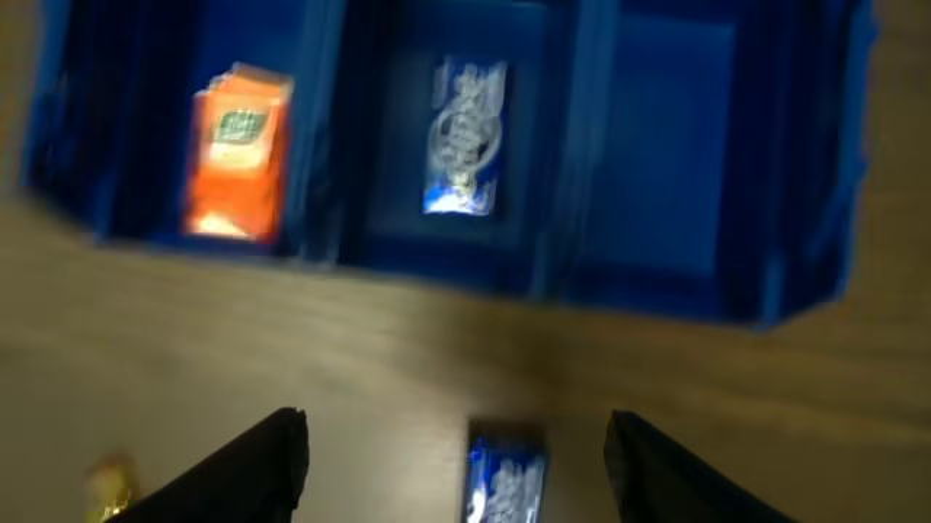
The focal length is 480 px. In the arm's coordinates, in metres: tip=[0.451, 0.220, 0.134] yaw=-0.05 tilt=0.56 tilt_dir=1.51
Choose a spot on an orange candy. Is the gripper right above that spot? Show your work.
Orange candy: at (234, 151)
Spot straight below the gripper: (463, 343)
Error right in the picture ≈ -0.098 m
Error up in the picture ≈ 0.081 m
Picture right, in the arm's axes = (cos(yaw), sin(yaw)) = (cos(-0.05), sin(-0.05)) = (0.999, -0.050)
Picture up, in the arm's axes = (-sin(yaw), cos(yaw)) = (0.050, 0.999)
Move = error right · picture right + error up · picture up = -0.098 · (0.999, -0.050) + 0.081 · (0.050, 0.999) = (-0.094, 0.086) m
New position = tip + move = (0.451, 0.220) + (-0.094, 0.086) = (0.357, 0.306) m
Distance to move = √((-0.094)² + 0.086²) = 0.127 m
Lined up (within 0.02 m)? 0.127 ≥ 0.02, so no
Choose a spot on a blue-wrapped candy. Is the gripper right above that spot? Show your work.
Blue-wrapped candy: at (466, 134)
Spot straight below the gripper: (463, 343)
Error right in the picture ≈ -0.002 m
Error up in the picture ≈ 0.098 m
Picture right, in the arm's axes = (cos(yaw), sin(yaw)) = (cos(-0.05), sin(-0.05)) = (0.999, -0.050)
Picture up, in the arm's axes = (-sin(yaw), cos(yaw)) = (0.050, 0.999)
Move = error right · picture right + error up · picture up = -0.002 · (0.999, -0.050) + 0.098 · (0.050, 0.999) = (0.003, 0.098) m
New position = tip + move = (0.451, 0.220) + (0.003, 0.098) = (0.454, 0.318) m
Distance to move = √(0.003² + 0.098²) = 0.098 m
Lined up (within 0.02 m)? 0.098 ≥ 0.02, so no
